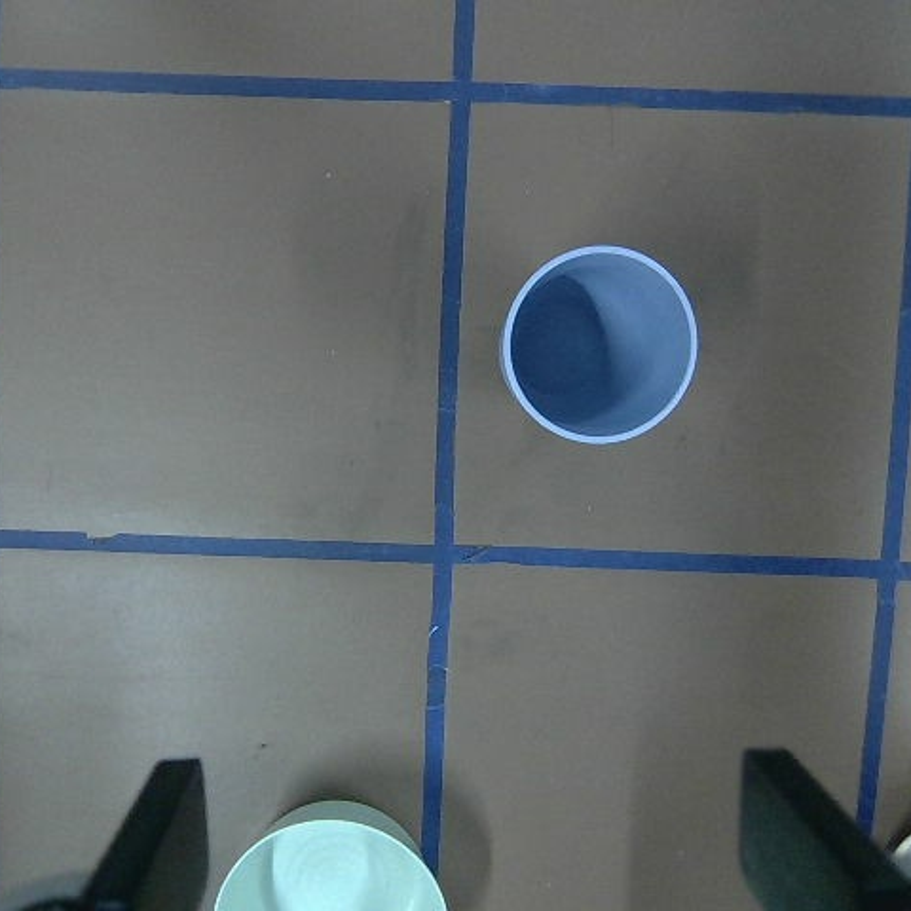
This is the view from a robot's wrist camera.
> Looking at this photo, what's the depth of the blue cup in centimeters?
roughly 45.2 centimetres
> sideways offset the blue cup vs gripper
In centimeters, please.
right by 8.8 centimetres
